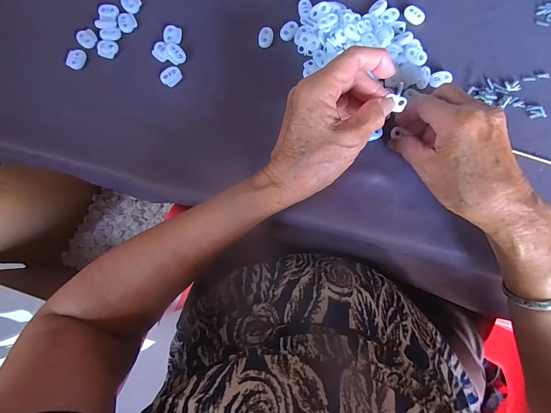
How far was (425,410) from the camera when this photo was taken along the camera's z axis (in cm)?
20.9

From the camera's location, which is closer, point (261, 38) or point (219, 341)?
point (219, 341)

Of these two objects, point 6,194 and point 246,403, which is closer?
point 246,403

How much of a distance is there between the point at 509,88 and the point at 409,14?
129 millimetres

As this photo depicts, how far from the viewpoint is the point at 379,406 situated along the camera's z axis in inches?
7.90

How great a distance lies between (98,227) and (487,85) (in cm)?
82.0

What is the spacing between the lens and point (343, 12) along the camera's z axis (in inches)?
12.40

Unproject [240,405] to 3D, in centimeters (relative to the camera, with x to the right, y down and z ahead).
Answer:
(-2.1, 12.0, 17.8)

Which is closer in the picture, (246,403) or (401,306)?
(246,403)

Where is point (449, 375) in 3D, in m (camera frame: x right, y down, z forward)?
(0.161, 0.156, 0.275)

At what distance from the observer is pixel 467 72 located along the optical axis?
31.3cm

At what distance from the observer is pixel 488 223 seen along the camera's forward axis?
22.6 cm

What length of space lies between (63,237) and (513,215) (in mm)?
880

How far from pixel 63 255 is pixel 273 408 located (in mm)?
777

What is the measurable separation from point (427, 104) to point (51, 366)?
350 mm

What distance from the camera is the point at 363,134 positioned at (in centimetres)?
21.9

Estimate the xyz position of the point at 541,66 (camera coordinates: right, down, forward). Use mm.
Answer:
(277, -146, 311)

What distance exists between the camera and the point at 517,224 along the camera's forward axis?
8.56 inches

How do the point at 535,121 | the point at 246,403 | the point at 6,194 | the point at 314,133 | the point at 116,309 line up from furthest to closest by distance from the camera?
1. the point at 6,194
2. the point at 535,121
3. the point at 116,309
4. the point at 314,133
5. the point at 246,403

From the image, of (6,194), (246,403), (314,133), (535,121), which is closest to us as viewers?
(246,403)

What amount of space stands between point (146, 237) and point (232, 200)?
0.084 metres

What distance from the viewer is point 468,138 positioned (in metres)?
0.223

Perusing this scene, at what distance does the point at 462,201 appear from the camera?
0.766ft
